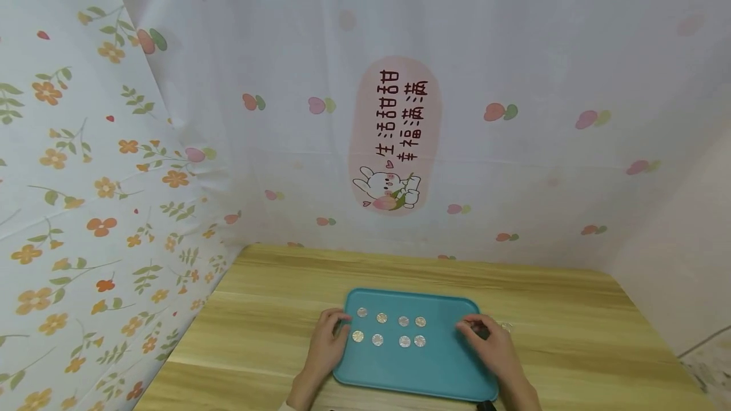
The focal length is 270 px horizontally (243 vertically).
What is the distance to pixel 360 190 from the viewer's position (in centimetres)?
60.8

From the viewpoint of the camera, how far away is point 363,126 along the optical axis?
0.495m

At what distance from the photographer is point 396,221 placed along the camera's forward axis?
25.88 inches

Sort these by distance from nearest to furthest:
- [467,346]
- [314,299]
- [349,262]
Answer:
1. [467,346]
2. [314,299]
3. [349,262]

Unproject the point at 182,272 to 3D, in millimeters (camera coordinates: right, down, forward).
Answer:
(-374, 153, 562)

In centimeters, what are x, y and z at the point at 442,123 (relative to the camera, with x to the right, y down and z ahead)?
(14.2, -16.1, 46.8)

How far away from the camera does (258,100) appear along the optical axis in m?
0.483

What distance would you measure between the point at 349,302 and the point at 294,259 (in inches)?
8.42

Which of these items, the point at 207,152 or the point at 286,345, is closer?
the point at 207,152

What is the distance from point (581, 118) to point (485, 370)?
1.726 feet

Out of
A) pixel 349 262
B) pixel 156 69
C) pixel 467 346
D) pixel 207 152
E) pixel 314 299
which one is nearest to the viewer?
pixel 156 69

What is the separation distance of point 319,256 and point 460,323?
39.5cm

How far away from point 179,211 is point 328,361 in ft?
1.420

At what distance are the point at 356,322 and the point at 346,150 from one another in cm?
41.2

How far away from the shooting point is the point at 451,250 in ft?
2.352

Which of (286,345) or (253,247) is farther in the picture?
(253,247)

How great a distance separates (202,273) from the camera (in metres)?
0.637

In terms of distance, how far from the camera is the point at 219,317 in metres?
0.607

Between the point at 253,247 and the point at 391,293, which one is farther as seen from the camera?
the point at 253,247

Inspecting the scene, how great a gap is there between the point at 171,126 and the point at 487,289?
756 millimetres

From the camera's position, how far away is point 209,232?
62.1 centimetres

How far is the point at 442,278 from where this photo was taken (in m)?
0.686

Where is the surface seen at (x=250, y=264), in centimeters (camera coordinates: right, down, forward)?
(-30.2, 17.7, 73.0)
